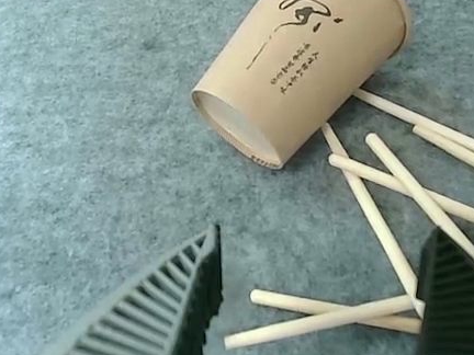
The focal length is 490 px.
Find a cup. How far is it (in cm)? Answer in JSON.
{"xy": [303, 50], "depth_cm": 18.9}
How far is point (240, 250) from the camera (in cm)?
20.7
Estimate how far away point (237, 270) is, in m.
0.20
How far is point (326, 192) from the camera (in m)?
0.21
